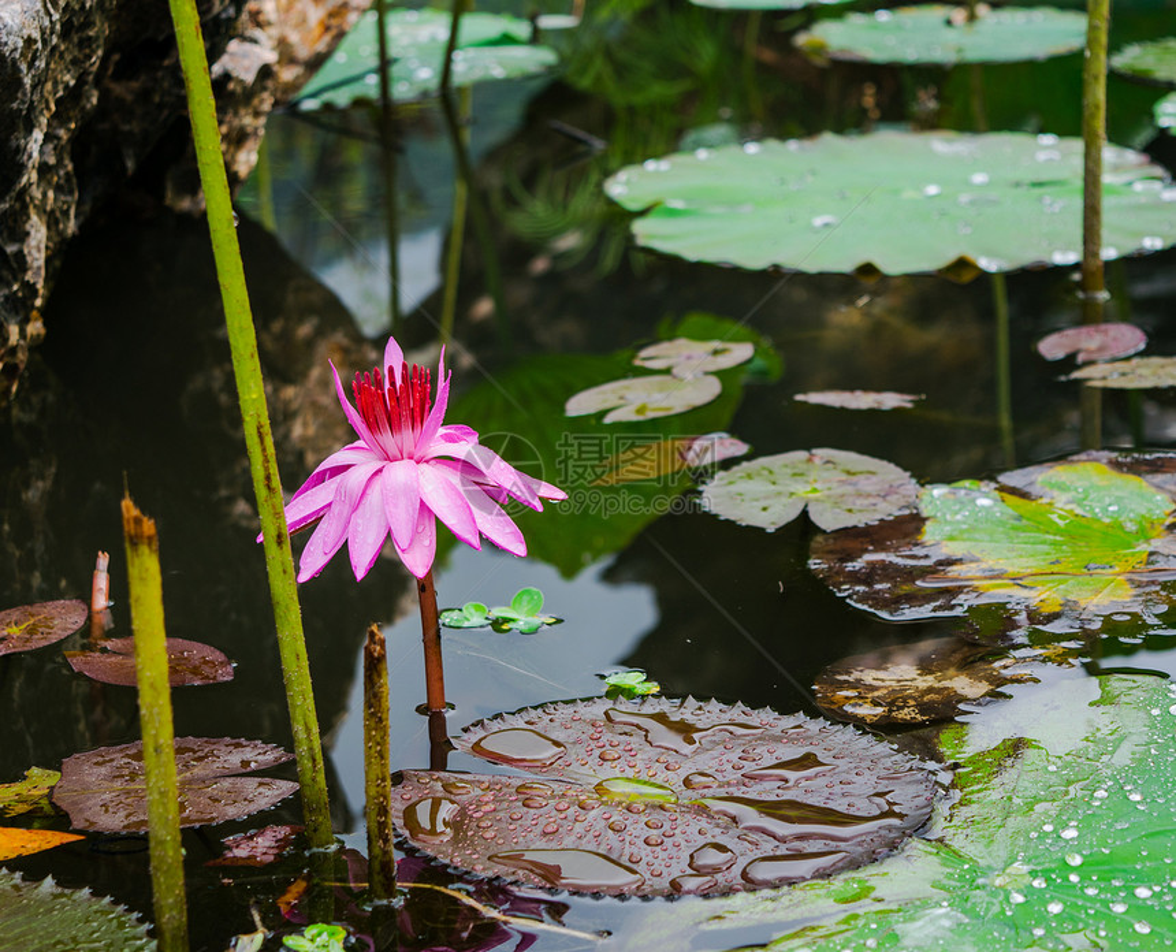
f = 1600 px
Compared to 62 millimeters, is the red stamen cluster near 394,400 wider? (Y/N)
N
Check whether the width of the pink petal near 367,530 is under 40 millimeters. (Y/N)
Y
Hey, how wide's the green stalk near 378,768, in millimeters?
It's about 12 millimeters across.
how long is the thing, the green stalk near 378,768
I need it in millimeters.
Approximately 121 millimeters.
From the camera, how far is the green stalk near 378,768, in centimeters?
Roughly 71.3 centimeters from the viewpoint.
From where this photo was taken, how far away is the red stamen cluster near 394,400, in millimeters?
Close to 822 millimeters.
